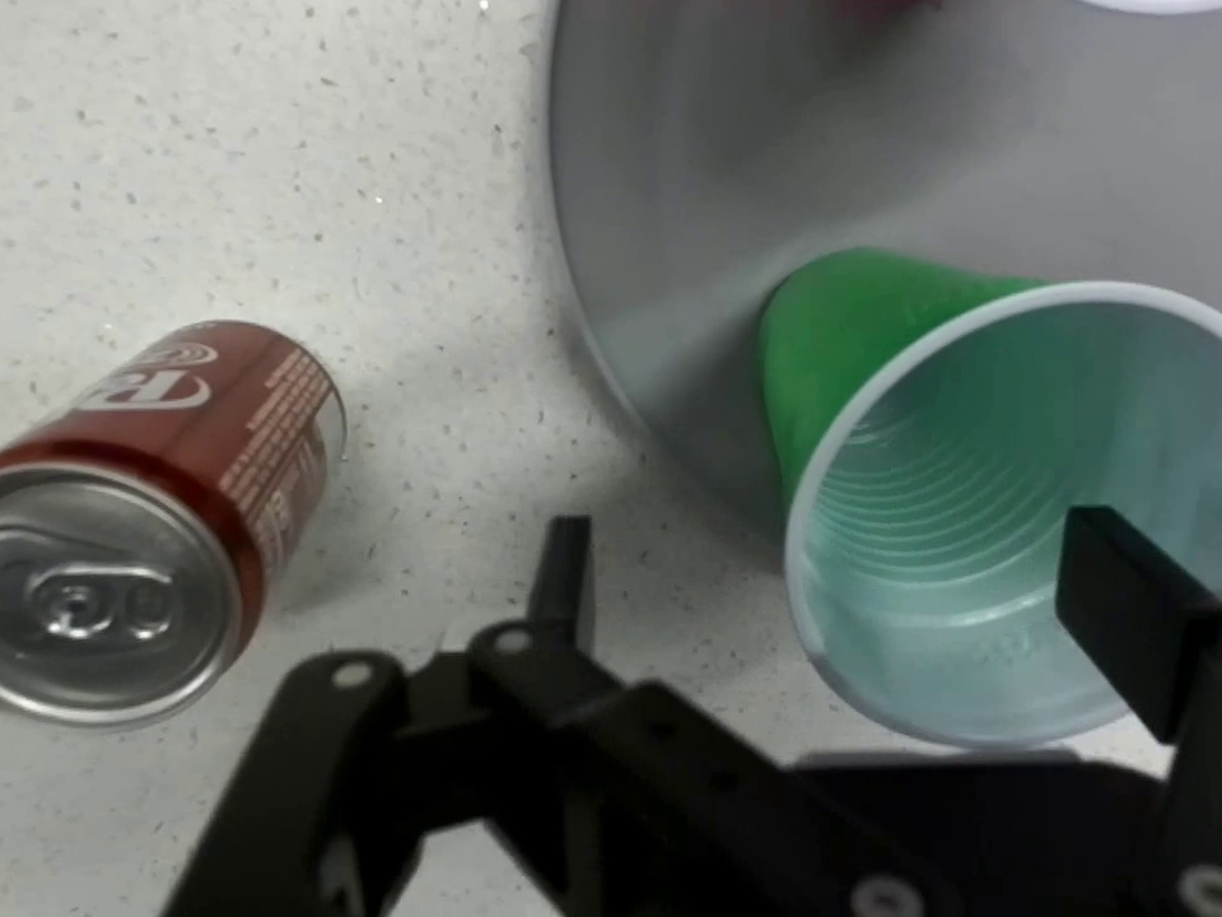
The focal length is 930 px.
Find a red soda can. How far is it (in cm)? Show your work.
Pixel: (106, 543)
Endpoints: (60, 412), (230, 662)
Size in pixels = √((230 - 60)² + (662 - 412)²) = 302 px
True size ≈ 5.5 cm
Depth = focal length · true size / size in pixels = 930 · 5.5 / 302 = 16.9 cm
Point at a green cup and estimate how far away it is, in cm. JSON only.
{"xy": [988, 403], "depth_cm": 24.3}
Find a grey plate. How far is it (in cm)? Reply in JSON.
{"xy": [1209, 154], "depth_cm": 26.4}
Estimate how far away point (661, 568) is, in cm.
29.3
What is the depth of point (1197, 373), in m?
0.168
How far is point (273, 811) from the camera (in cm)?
8.6
